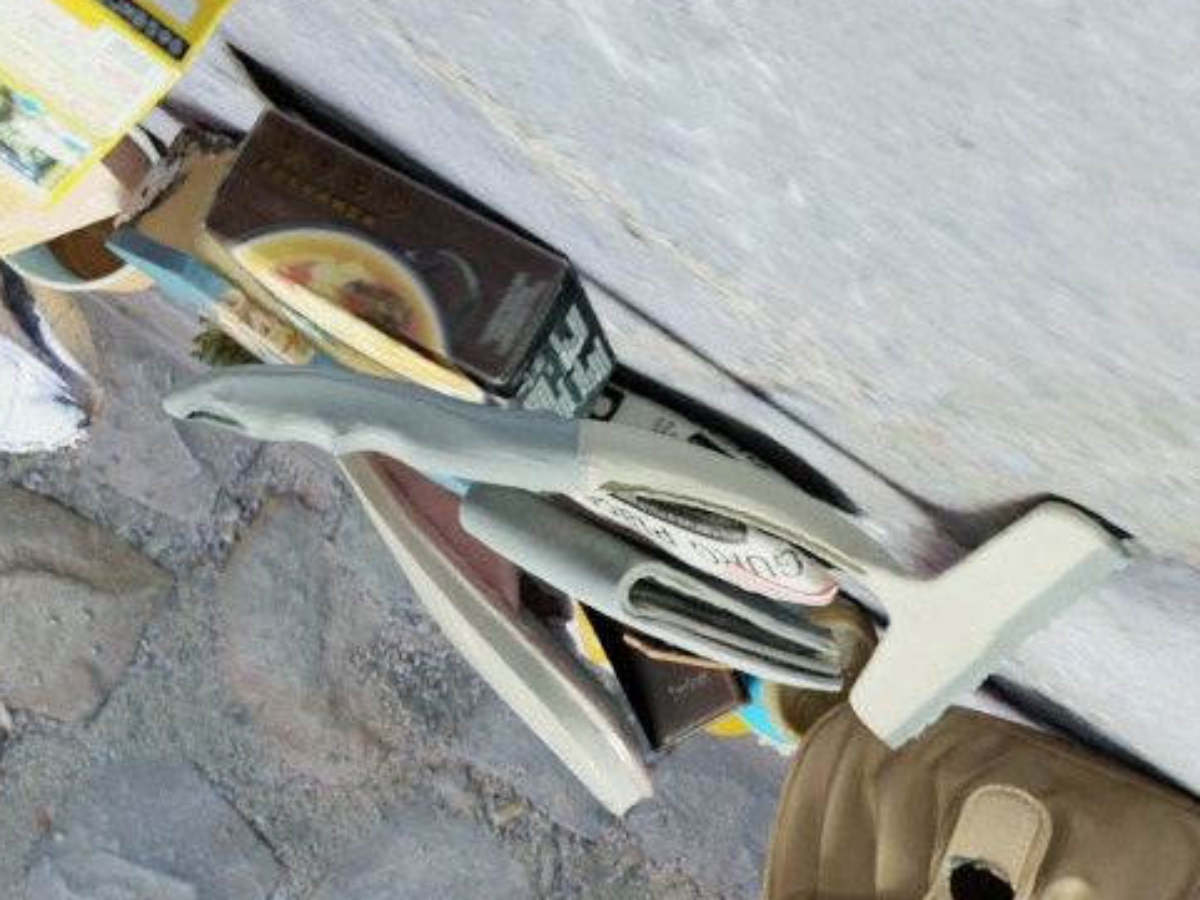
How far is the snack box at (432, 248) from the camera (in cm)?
70.1
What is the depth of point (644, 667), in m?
0.932
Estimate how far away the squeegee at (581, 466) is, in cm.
64.6
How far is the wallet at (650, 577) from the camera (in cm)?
82.2
